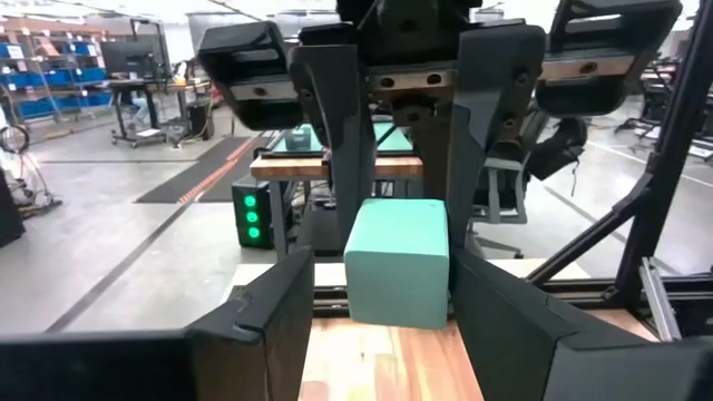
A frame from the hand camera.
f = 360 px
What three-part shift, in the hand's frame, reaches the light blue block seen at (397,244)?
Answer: 1mm right / 7mm up / 1mm forward
